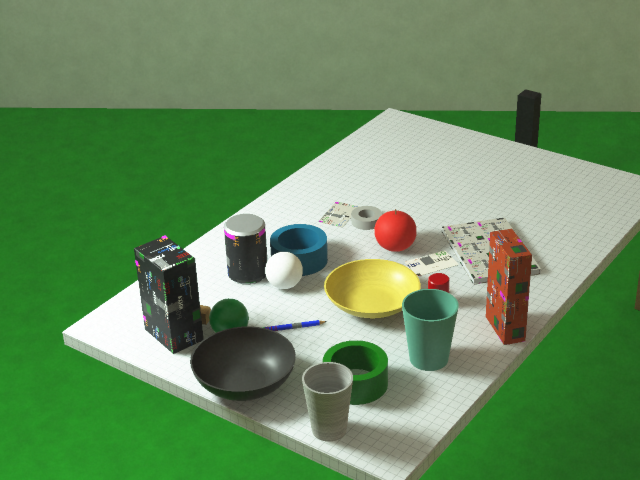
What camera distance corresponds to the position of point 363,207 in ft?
7.504

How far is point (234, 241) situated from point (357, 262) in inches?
8.80

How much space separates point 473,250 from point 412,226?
12.2 centimetres

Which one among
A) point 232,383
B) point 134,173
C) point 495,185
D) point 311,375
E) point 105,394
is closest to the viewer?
point 311,375

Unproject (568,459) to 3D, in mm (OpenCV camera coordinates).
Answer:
(649, 573, 3041)

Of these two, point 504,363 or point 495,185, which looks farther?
point 495,185

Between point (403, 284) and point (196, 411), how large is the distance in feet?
4.424

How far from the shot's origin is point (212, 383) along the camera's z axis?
185.2 cm

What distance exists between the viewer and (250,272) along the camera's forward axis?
208.6cm

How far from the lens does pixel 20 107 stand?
16.330ft

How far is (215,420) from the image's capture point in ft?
10.548

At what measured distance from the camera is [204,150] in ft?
15.056

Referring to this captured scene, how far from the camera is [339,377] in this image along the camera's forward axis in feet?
5.724

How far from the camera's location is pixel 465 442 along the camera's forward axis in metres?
3.109

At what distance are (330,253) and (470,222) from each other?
0.282 m

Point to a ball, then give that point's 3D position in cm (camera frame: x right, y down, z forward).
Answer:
[228, 315], at (-15.1, 12.5, 192.8)

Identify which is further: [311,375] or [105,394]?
[105,394]

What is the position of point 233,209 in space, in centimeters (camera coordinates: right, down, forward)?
(-31.1, -11.0, 419.1)
